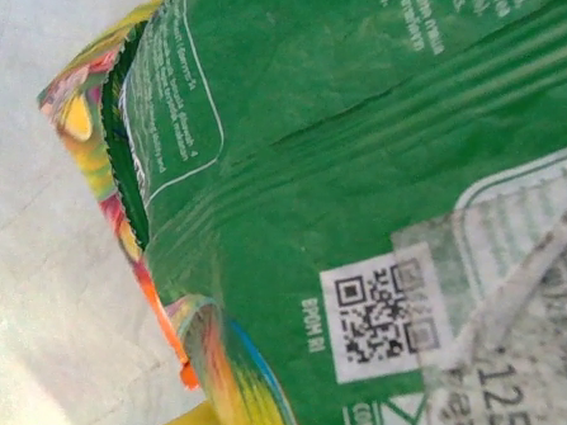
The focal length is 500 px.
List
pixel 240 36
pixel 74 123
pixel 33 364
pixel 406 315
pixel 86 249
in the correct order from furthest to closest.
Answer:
pixel 33 364
pixel 86 249
pixel 74 123
pixel 240 36
pixel 406 315

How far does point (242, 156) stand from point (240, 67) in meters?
0.01

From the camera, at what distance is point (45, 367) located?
28.7cm

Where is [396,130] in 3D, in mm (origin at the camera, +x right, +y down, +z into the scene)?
(13, -10, 58)

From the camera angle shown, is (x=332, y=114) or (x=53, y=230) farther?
(x=53, y=230)

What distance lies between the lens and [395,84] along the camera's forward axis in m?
0.06

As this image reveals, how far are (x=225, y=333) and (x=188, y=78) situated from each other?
0.04 metres

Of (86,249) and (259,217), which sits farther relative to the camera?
(86,249)

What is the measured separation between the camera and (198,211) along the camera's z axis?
0.239 feet

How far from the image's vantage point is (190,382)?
0.23 m

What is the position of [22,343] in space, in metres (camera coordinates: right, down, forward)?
(-0.152, 0.077, 0.294)

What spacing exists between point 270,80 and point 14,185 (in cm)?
25.6

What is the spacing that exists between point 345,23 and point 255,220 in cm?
2.8

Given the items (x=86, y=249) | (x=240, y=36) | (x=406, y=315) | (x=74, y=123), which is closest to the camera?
(x=406, y=315)

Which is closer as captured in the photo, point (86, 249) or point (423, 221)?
point (423, 221)

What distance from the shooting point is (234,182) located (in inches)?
2.70

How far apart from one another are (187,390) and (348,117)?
0.21m

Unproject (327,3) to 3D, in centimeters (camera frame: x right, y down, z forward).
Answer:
(0.6, -2.8, 6.8)

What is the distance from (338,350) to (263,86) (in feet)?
0.12

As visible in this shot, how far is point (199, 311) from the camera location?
0.07m

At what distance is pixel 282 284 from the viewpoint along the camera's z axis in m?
0.06

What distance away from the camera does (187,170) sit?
0.08 meters

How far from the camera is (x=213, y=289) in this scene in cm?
6.7
